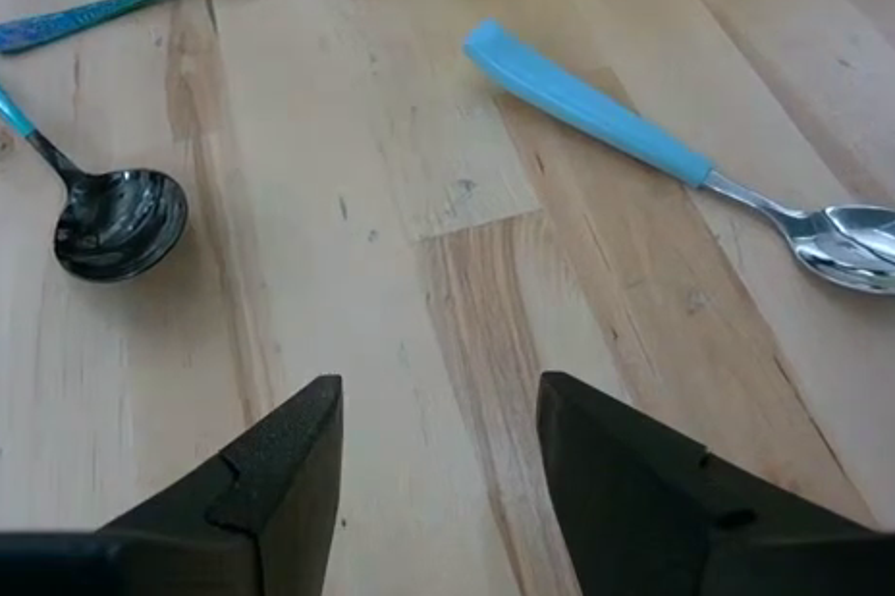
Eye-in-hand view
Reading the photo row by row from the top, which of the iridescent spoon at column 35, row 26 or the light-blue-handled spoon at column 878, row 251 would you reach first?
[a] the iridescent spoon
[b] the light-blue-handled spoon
[a] the iridescent spoon

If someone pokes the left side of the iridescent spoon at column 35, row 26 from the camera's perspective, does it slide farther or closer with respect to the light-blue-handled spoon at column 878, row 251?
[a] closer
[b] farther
[a] closer

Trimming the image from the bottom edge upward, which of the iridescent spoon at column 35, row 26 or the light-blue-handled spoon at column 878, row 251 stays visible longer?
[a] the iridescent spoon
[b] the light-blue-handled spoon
[a] the iridescent spoon

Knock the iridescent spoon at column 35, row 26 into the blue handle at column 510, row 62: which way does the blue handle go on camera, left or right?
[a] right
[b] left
[a] right

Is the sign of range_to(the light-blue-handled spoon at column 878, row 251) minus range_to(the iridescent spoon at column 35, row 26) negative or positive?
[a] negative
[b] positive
[a] negative

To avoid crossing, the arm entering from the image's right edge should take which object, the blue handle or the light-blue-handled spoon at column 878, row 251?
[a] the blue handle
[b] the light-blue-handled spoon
[b] the light-blue-handled spoon

